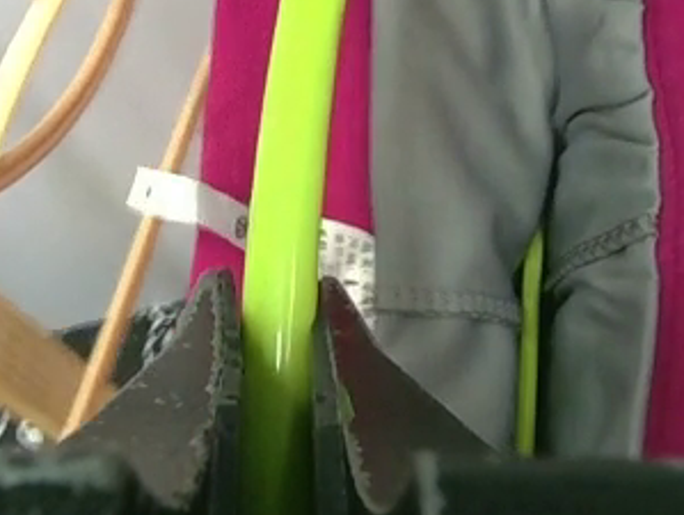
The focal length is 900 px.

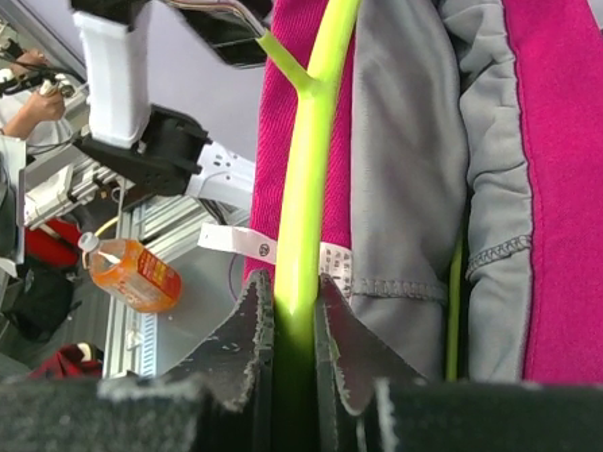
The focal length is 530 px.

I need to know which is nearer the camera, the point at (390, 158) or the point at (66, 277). the point at (390, 158)
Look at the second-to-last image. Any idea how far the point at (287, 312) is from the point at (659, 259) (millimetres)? 86 millimetres
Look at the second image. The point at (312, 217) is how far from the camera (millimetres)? 130 millimetres
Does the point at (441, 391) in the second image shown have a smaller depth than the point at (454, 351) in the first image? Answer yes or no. yes
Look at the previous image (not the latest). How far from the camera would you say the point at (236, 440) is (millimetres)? 97 millimetres
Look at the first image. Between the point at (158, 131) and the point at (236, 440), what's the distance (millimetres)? 556 millimetres
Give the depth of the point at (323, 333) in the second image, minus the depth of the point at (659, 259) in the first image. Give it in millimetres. -80 millimetres
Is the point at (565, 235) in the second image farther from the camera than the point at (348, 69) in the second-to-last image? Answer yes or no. no
